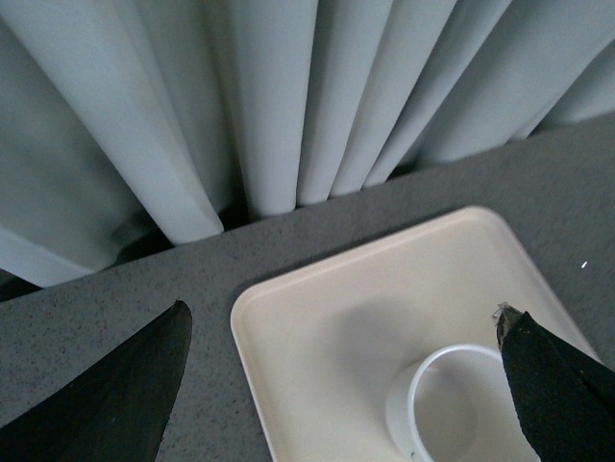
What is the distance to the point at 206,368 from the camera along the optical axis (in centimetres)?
33.4

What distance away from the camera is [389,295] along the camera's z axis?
37.4cm

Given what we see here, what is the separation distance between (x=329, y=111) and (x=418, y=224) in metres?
0.193

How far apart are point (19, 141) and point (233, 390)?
24.0cm

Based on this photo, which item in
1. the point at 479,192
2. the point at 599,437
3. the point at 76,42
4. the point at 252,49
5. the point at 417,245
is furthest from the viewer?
the point at 479,192

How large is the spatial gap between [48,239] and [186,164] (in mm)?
131

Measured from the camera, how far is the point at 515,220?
0.420 m

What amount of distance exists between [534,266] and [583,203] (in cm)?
12.0

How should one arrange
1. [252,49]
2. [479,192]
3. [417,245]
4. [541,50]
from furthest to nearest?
[479,192], [417,245], [541,50], [252,49]

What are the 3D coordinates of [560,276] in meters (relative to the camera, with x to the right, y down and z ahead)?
(0.261, 0.041, 0.390)

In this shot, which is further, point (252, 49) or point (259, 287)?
point (259, 287)

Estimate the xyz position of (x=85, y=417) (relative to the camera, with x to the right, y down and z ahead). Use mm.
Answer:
(-36, 30, 62)

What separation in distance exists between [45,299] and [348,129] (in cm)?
31.8

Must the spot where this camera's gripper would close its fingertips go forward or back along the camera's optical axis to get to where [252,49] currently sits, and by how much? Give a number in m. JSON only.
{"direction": "forward", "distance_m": 0.102}

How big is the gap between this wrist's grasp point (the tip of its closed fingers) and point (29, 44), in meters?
0.171

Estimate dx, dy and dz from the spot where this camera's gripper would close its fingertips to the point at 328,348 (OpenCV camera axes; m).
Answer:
(0.011, 0.080, 0.245)

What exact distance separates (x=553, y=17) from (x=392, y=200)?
8.22 inches

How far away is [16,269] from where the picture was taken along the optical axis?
311mm

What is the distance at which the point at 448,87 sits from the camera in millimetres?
301

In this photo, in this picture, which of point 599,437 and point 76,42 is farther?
point 76,42

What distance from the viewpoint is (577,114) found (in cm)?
48.0

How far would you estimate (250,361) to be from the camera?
1.111ft

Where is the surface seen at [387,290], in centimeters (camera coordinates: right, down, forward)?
(7.9, 5.2, 37.6)

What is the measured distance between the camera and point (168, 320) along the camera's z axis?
3.51 inches

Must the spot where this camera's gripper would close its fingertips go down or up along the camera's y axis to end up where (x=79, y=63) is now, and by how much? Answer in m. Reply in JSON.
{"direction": "up", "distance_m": 0.099}

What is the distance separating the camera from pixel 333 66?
0.230 metres

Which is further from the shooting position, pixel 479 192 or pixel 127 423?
pixel 479 192
